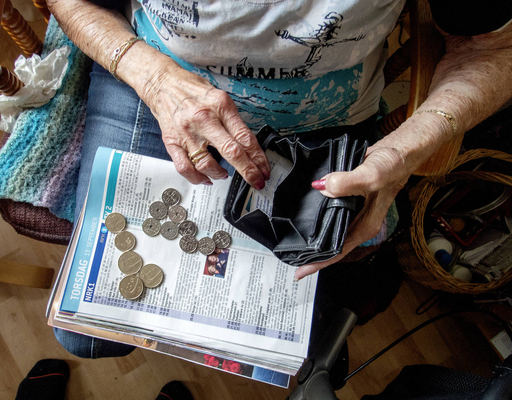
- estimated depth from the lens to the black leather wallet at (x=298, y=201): 401 mm
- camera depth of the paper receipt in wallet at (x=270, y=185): 414 mm
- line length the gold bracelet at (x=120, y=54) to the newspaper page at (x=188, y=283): 260 mm
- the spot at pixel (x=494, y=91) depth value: 412 mm
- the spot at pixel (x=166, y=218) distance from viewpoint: 464 mm
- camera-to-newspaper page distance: 457 mm
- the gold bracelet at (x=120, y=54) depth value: 436 mm
